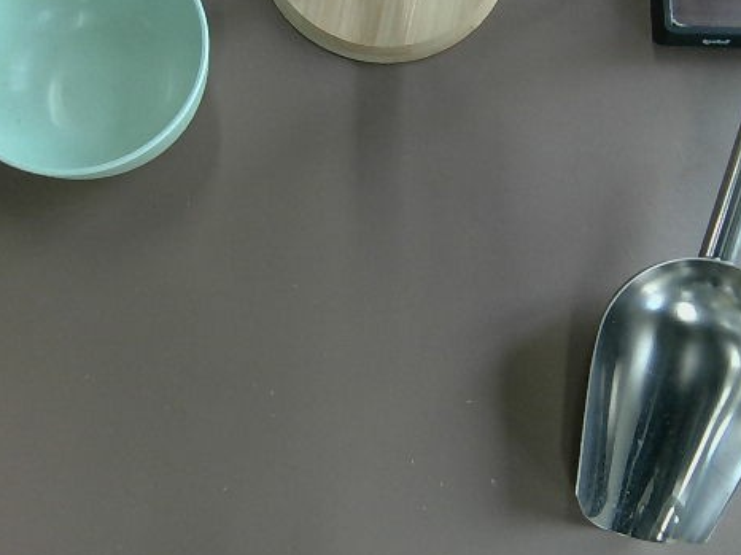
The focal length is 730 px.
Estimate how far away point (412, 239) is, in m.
0.412
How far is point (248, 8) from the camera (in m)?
0.438
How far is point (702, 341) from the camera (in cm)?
37.9
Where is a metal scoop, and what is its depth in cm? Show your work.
Pixel: (692, 357)
Edge pixels: (656, 540), (738, 130)
Apparent size = sqrt((738 - 656)**2 + (540 - 130)**2) = 418 px
Actual size ~ 21.1 cm
Depth = focal length * actual size / apparent size = 730 * 21.1 / 418 = 36.8 cm
